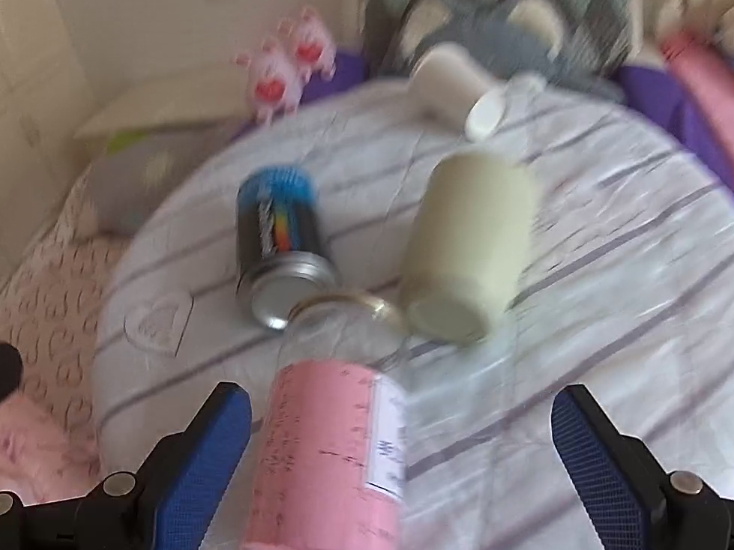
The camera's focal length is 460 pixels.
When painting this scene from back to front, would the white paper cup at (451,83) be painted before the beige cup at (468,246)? Yes.
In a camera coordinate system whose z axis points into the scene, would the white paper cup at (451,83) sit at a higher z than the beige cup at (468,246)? Yes.
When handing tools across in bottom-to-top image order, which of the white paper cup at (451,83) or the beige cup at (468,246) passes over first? The beige cup.
